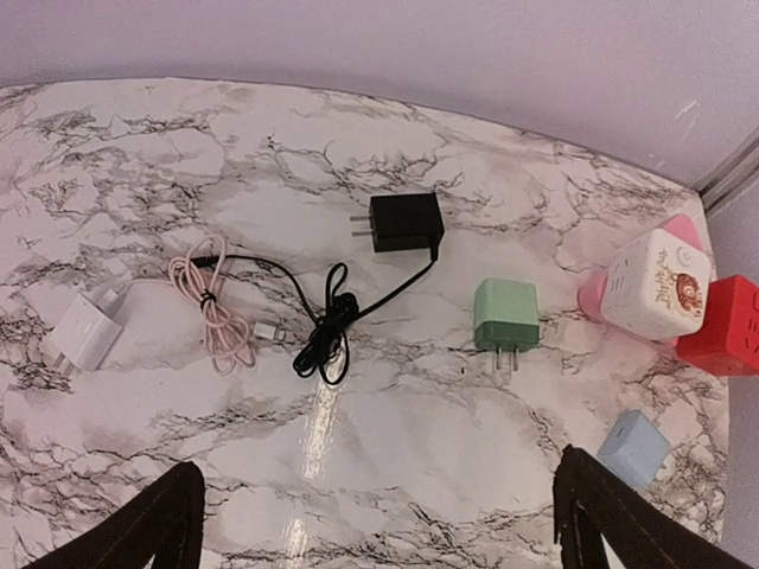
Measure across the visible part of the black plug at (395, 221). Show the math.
Real span ≈ 5.4 cm
Edge pixels: (367, 218), (444, 227)
Span in pixels = √((444 − 367)² + (227 − 218)²) = 78 px
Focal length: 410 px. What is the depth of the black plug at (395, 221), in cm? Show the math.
Distance from the camera = focal length × real span ÷ span in pixels = 410 × 5.4 ÷ 78 = 28.4 cm
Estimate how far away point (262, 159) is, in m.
0.33
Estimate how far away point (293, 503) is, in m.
0.23
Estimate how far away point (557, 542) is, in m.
0.23
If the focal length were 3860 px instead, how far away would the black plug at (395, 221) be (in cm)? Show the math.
Distance from the camera = focal length × real span ÷ span in pixels = 3860 × 5.4 ÷ 78 = 267.2 cm
